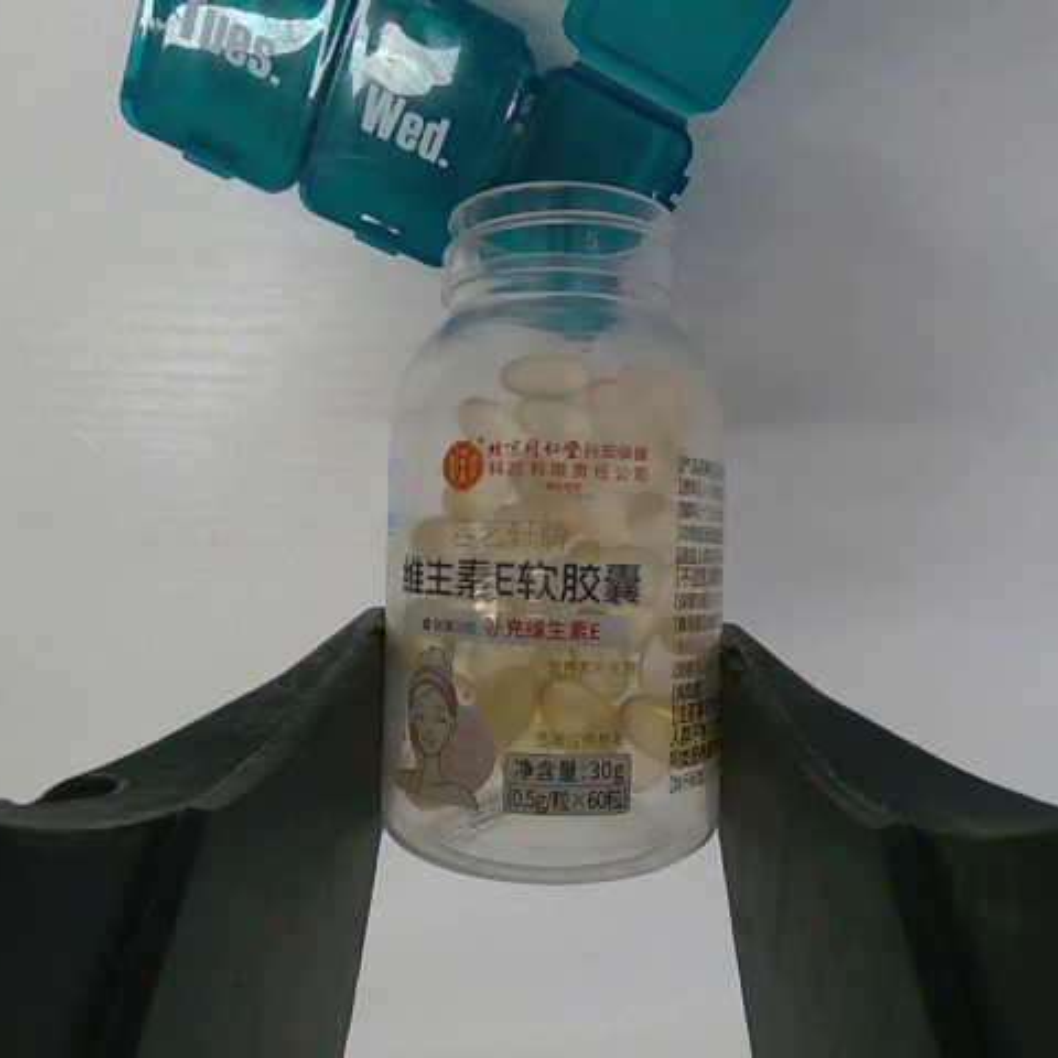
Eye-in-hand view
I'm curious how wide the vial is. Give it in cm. 4.6 centimeters
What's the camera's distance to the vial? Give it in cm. 10.8 centimeters
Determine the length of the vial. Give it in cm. 9.1 centimeters
